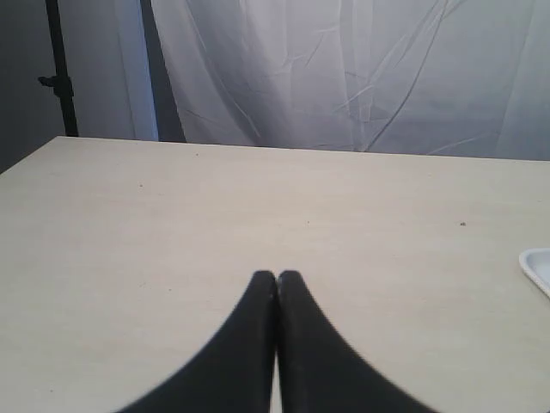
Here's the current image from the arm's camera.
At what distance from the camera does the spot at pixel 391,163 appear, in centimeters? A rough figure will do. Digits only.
65
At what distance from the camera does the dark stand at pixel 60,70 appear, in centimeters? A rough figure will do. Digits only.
73
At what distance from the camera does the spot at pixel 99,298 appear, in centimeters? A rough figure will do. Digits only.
39
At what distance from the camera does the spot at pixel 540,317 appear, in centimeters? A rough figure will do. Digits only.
37
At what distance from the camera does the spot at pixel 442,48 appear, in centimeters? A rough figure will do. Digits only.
73
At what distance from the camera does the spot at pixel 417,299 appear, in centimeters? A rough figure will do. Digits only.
39
